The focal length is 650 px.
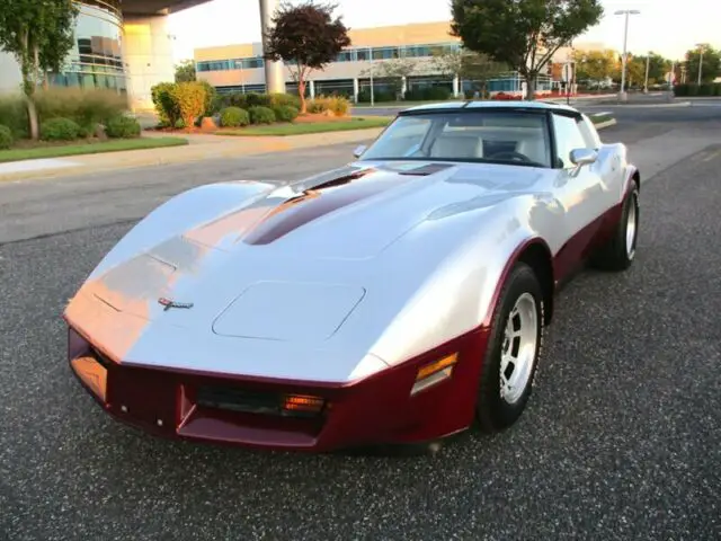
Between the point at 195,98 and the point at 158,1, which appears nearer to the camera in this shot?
the point at 195,98

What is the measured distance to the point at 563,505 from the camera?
2.24 m

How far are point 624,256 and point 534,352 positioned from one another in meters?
2.45

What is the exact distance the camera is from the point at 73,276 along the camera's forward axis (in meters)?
5.24

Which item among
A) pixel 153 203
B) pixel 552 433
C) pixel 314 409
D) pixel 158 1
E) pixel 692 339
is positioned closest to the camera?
pixel 314 409

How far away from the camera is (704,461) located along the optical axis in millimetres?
2475

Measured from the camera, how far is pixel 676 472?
2.41m

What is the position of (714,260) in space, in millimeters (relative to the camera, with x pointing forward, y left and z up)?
(5316, -2882, 78)

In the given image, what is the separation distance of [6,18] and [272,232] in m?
16.8

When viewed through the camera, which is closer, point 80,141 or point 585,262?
point 585,262

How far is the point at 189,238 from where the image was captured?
2.88 m

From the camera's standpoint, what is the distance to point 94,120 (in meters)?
19.5

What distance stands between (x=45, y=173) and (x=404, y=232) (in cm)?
1240

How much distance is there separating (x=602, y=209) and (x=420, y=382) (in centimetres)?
261

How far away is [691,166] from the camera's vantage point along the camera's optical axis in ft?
39.1

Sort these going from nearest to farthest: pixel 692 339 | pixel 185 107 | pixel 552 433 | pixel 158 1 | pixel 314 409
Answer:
pixel 314 409 < pixel 552 433 < pixel 692 339 < pixel 185 107 < pixel 158 1

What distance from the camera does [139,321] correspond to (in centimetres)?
231

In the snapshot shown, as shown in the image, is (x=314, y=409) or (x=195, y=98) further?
(x=195, y=98)

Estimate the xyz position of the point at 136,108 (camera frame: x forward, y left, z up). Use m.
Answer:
(39.78, 13.61, 9.84)

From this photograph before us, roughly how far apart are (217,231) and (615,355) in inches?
85.6

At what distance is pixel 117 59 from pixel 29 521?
34.3 meters

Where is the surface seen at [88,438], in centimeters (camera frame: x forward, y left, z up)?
(275, 114, -71)

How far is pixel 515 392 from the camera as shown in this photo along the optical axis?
9.03 feet
